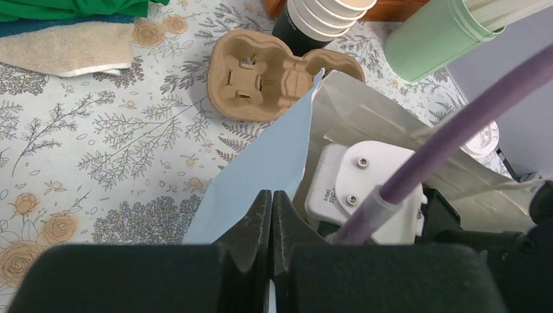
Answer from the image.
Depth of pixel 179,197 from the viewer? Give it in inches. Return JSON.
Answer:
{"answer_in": 15.1}
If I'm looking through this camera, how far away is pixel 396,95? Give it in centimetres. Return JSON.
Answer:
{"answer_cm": 57.8}
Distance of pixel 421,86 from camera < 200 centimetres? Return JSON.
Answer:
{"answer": true}
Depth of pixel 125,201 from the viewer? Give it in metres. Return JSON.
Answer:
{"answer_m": 0.359}
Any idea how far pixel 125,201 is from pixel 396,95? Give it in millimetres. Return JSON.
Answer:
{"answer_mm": 461}
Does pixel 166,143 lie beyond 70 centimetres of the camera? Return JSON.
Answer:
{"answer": false}
